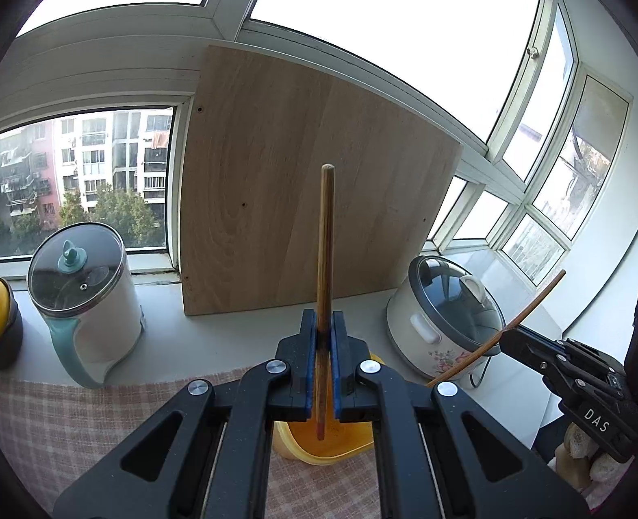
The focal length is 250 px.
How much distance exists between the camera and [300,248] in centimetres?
42.0

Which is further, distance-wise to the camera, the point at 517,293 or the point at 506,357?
the point at 517,293

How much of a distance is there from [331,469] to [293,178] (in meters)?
0.427

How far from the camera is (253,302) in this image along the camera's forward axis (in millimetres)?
440

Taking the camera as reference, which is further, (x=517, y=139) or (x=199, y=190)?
(x=517, y=139)

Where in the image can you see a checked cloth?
(77, 424)

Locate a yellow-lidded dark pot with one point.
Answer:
(3, 323)

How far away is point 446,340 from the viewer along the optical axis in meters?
0.368

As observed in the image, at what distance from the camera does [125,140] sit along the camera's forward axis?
270 mm

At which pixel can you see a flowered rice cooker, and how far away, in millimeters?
[442,323], 367 millimeters

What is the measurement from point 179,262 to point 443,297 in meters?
0.470

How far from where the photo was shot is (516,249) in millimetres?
1227

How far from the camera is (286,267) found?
1.411 ft

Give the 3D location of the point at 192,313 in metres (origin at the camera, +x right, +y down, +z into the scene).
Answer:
(-0.218, 0.094, 0.386)

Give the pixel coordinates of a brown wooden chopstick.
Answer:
(325, 241)

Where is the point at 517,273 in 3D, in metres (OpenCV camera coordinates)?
(1.225, 0.095, 1.187)

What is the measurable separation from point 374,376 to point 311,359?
0.024 metres

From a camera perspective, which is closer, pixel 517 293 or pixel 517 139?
pixel 517 139

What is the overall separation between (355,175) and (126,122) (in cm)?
38.4

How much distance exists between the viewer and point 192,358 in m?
0.333

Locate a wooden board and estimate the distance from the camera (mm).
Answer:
[300, 201], 368 mm

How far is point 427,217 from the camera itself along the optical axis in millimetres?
545

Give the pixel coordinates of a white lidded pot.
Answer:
(85,302)
